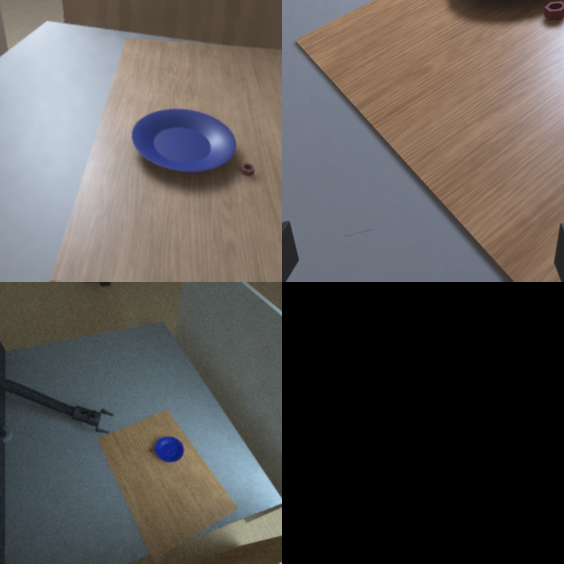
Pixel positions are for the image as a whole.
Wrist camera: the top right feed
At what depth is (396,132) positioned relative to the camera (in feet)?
0.732

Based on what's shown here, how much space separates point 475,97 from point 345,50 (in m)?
0.159

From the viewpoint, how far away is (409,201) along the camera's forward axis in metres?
0.184

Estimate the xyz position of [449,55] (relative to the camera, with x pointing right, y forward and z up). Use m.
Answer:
(0.022, 0.269, 0.072)

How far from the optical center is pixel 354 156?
8.73 inches

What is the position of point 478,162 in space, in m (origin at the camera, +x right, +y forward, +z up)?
(0.033, 0.186, -0.013)

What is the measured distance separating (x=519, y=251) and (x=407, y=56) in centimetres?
19.7

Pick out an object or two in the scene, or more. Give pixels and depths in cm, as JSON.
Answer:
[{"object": "nut", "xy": [555, 10], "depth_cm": 25.7}]

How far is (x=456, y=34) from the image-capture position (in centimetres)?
28.9

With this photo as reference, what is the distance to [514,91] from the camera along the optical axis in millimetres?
218

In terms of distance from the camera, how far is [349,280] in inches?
6.41

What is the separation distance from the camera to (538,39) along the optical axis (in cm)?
25.1

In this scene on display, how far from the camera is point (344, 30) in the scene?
0.354 meters

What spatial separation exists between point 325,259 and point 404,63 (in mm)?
171
